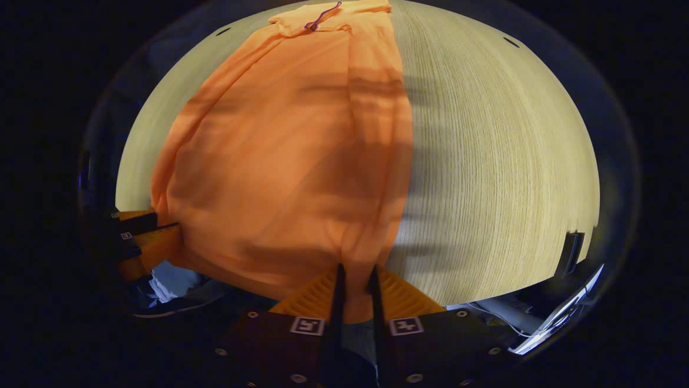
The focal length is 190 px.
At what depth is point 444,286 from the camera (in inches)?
4.88

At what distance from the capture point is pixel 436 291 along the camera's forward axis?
0.408 ft

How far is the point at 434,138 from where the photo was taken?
0.140 m

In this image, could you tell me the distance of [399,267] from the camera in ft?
0.433

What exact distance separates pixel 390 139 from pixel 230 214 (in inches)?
6.00

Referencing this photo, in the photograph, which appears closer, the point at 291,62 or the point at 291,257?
the point at 291,257

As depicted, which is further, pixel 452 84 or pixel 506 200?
pixel 452 84

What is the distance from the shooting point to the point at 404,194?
13.2 cm

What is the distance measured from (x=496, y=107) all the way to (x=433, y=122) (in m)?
0.099

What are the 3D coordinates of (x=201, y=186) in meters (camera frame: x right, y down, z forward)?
(-0.143, -0.008, 0.147)

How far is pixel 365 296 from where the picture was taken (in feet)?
0.401

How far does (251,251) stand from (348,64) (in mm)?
219

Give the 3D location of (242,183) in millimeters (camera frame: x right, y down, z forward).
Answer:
(-88, -10, 145)

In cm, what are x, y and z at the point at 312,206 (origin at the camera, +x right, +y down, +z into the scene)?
(-2.4, 1.0, 13.9)

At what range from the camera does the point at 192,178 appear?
14.8 centimetres

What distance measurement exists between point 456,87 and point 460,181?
0.401 ft

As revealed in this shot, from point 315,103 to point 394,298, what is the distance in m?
0.177

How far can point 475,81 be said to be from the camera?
0.472 feet

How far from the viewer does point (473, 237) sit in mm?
126

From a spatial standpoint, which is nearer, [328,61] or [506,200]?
[506,200]
